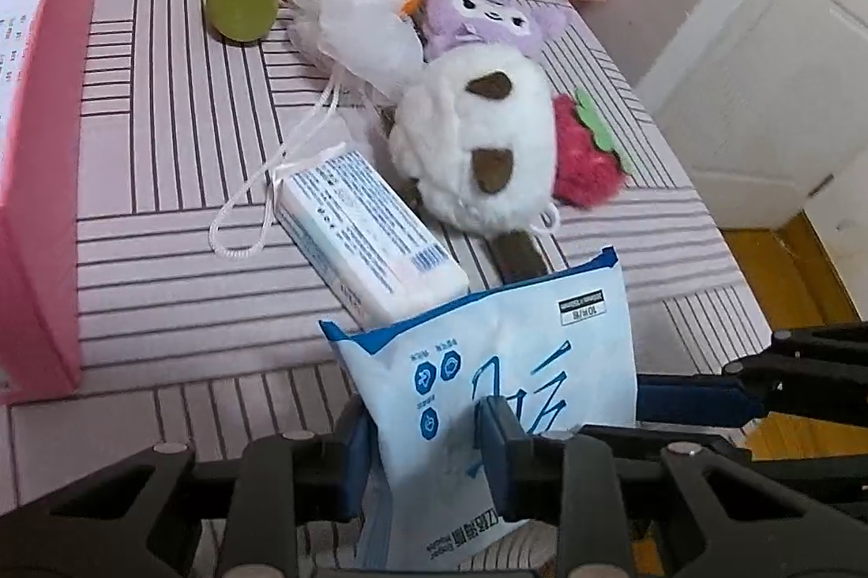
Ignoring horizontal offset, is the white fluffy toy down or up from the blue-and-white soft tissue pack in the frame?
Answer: Up.
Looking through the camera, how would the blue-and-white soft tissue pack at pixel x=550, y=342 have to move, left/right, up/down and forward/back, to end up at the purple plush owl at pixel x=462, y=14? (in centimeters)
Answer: Left by 1 centimeter, up by 17 centimeters, forward by 15 centimeters.
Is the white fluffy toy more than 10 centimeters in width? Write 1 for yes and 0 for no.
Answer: 0
